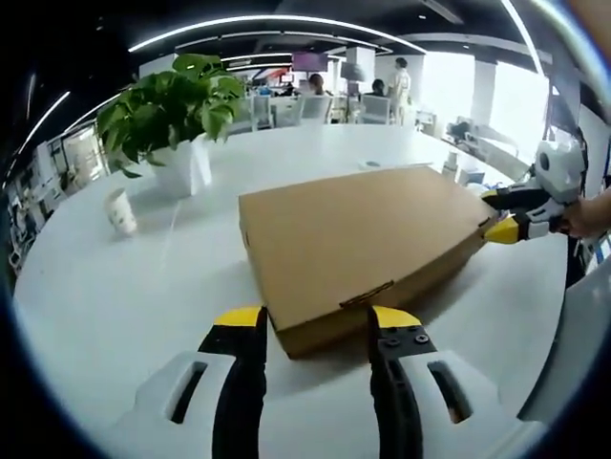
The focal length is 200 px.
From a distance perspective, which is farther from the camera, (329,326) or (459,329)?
(459,329)

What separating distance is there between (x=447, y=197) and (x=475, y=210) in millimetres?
42

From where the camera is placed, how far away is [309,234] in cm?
15.4

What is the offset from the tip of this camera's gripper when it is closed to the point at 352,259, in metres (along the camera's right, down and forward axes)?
(0.029, -0.024, 0.010)

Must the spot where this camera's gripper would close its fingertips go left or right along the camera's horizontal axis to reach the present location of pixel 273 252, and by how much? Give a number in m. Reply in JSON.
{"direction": "left", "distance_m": 0.026}

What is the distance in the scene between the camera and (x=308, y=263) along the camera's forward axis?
132mm

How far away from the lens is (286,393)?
0.417 ft

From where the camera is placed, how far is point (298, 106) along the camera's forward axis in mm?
2018

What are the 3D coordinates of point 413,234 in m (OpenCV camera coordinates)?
(0.084, 0.012, 0.155)

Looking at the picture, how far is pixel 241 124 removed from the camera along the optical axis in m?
2.099

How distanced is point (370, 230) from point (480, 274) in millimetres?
227

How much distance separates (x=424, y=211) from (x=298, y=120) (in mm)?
2267

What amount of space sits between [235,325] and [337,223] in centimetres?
11.0

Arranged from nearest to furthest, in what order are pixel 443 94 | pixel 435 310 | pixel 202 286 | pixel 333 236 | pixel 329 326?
1. pixel 329 326
2. pixel 333 236
3. pixel 435 310
4. pixel 202 286
5. pixel 443 94

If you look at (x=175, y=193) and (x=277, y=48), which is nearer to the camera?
(x=175, y=193)

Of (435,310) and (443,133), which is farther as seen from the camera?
(443,133)

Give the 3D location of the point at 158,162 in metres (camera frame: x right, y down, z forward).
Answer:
(-0.290, -0.109, 0.284)

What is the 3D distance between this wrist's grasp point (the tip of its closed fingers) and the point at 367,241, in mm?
60

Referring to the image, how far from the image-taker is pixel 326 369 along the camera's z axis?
14.7 centimetres

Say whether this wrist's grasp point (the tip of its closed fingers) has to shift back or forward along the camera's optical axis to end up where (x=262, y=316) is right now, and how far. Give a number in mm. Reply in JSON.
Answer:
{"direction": "back", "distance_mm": 22}

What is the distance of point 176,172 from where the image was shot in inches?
13.57

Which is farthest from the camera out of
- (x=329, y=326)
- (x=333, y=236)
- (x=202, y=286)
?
(x=202, y=286)

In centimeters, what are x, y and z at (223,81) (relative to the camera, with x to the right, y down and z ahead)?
(-20.3, -31.2, 34.3)

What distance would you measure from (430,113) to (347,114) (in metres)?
2.167

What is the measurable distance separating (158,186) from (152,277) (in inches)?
13.98

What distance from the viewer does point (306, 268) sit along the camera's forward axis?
0.423ft

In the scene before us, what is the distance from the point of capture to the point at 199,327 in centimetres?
17.1
